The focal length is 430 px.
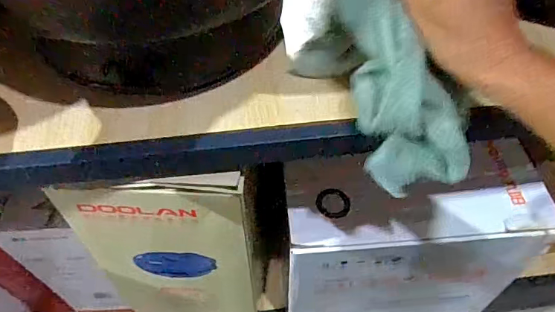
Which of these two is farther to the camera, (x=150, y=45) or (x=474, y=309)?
(x=474, y=309)

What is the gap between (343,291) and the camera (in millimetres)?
623

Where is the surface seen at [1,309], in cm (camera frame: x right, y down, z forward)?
(-41.1, 22.8, 65.0)

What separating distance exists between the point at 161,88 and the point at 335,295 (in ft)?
1.333

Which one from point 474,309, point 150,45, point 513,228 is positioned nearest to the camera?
point 150,45

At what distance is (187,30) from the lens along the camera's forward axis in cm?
38.1

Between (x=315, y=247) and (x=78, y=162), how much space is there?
27.2cm

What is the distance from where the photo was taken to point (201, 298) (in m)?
0.621

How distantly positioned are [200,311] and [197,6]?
18.17 inches

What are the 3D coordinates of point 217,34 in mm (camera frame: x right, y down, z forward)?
(-55, -111, 392)

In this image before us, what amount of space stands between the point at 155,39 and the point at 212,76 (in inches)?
2.37

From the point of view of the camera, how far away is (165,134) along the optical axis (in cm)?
37.7

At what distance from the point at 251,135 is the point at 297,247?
0.590 feet

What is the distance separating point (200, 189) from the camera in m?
0.402

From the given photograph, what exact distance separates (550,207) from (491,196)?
67 mm

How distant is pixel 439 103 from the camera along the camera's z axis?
0.329 meters

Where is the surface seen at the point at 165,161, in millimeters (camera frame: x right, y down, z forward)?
(-101, 5, 391)

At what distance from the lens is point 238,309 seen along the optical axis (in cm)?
64.8

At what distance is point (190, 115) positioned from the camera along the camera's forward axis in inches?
15.29

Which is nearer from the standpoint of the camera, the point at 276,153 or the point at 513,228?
the point at 276,153

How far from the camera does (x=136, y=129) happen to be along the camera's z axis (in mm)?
378

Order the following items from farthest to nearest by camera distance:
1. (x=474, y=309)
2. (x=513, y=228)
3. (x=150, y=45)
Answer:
(x=474, y=309) > (x=513, y=228) > (x=150, y=45)
